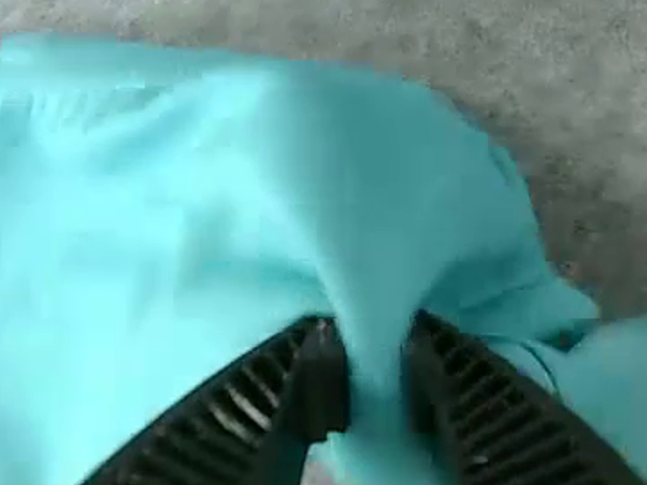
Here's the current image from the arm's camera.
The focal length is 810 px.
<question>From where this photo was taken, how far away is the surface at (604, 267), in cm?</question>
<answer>The camera is 24.1 centimeters from the surface at (604, 267).</answer>
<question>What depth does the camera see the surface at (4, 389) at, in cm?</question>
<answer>25.0 centimeters or so.</answer>
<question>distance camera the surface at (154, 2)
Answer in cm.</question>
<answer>25.2 centimeters, roughly.</answer>
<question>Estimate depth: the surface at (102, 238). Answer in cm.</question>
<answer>It's roughly 22.4 centimeters from the lens.</answer>
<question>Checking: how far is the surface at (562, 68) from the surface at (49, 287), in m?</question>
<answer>Best guess: 0.162 meters.</answer>
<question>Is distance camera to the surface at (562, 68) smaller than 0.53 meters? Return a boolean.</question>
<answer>true</answer>
